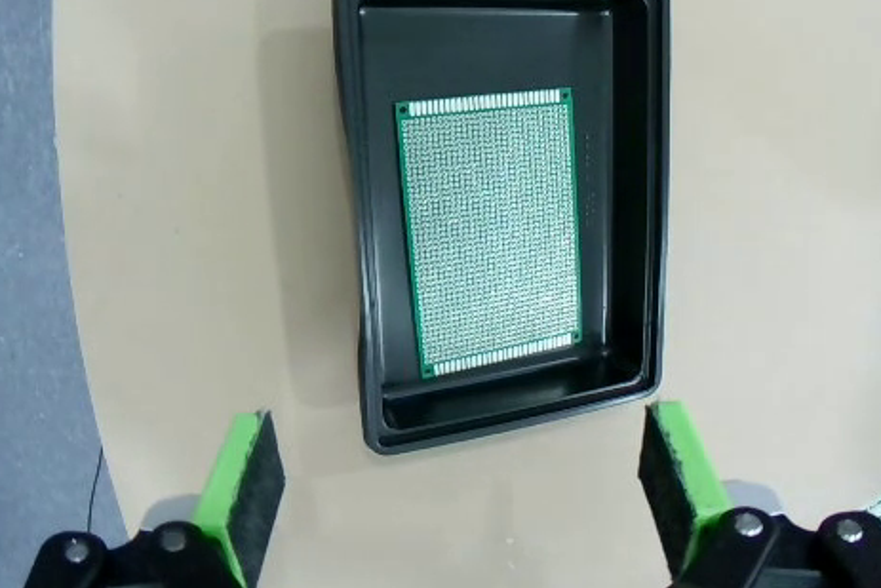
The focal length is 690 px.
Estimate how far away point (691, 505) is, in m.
0.101
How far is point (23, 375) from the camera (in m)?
1.003
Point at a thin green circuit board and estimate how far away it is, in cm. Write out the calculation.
Pixel: (488, 160)
Opposite edges: (482, 97), (504, 360)
Size in pixels = √((504 - 482)² + (360 - 97)²) = 264 px
Real size ≈ 11.8 cm
Depth = focal length · real size / size in pixels = 690 · 11.8 / 264 = 30.8 cm
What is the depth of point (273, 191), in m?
0.261
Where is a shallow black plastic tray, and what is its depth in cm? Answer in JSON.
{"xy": [425, 29], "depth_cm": 27.0}
